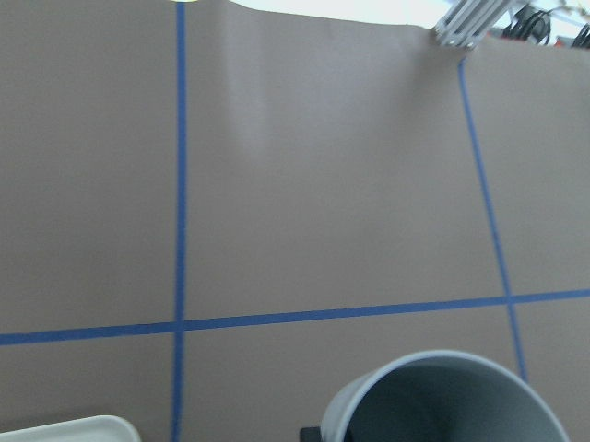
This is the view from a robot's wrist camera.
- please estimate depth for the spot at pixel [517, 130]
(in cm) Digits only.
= 63.6
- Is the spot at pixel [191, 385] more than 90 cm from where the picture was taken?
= nope
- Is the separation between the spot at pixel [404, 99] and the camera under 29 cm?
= nope
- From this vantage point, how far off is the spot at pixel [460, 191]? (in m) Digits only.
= 0.573
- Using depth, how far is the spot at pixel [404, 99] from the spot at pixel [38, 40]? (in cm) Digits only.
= 45.3
